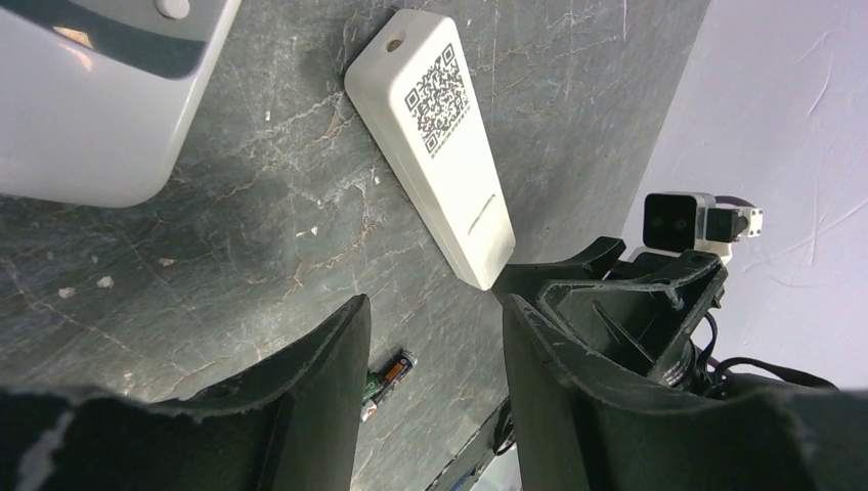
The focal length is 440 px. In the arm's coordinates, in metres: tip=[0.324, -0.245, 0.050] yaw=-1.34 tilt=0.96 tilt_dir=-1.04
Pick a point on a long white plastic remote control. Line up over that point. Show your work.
Long white plastic remote control: pixel (410, 94)
Going straight down, the gripper lands at: (348, 257)
Gap right in the image ≈ 0.013 m
Gap up in the image ≈ 0.063 m
Image right, in the arm's axes = (cos(yaw), sin(yaw)) = (cos(-1.34), sin(-1.34)) = (0.229, -0.973)
Image up, in the arm's axes = (-sin(yaw), cos(yaw)) = (0.973, 0.229)
Move = gap right · image right + gap up · image up = 0.013 · (0.229, -0.973) + 0.063 · (0.973, 0.229) = (0.064, 0.002) m
New position = tip + move = (0.324, -0.245) + (0.064, 0.002) = (0.388, -0.243) m
Length of the move = √(0.064² + 0.002²) = 0.064 m
Lined up already (within 0.02 m)? 0.064 ≥ 0.02, so no
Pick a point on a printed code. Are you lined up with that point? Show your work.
Printed code: pixel (438, 104)
Going straight down, the gripper lands at: (348, 257)
Gap right in the image ≈ 0.026 m
Gap up in the image ≈ 0.057 m
Image right, in the arm's axes = (cos(yaw), sin(yaw)) = (cos(-1.34), sin(-1.34)) = (0.229, -0.973)
Image up, in the arm's axes = (-sin(yaw), cos(yaw)) = (0.973, 0.229)
Move = gap right · image right + gap up · image up = 0.026 · (0.229, -0.973) + 0.057 · (0.973, 0.229) = (0.061, -0.012) m
New position = tip + move = (0.324, -0.245) + (0.061, -0.012) = (0.385, -0.257) m
Length of the move = √(0.061² + (-0.012)²) = 0.062 m
Lined up (within 0.02 m)? 0.062 ≥ 0.02, so no
